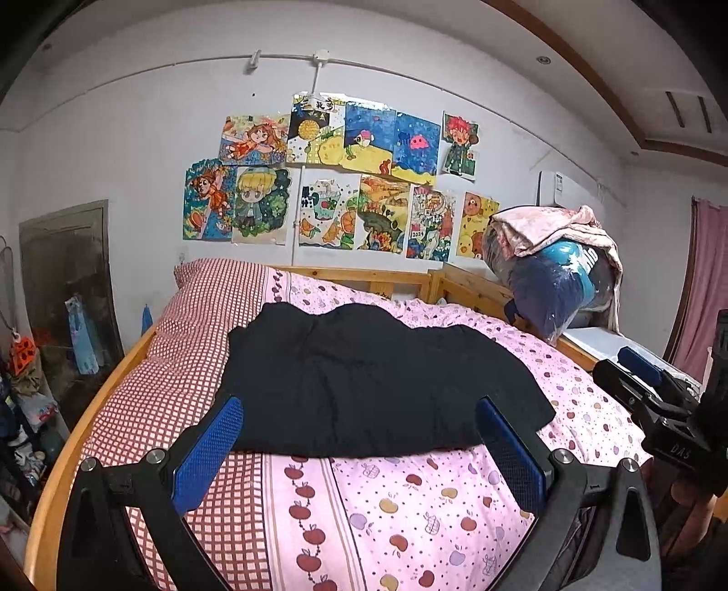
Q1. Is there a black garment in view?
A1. Yes

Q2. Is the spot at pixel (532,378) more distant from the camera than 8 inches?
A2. Yes

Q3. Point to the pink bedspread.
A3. (410,514)

